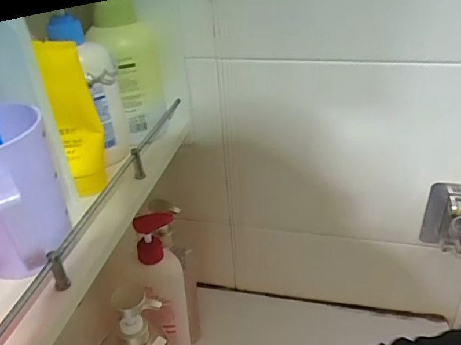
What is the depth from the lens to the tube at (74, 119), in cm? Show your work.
Edges: (50, 40), (97, 193)
Real size parallel to the image plane: about 14.6 cm
Size in the image = sqrt((97 - 50)^2 + (193 - 40)^2) = 160 px
Focal length: about 440 px
Distance from the camera = focal length * real size / size in the image = 440 * 14.6 / 160 = 40.1 cm
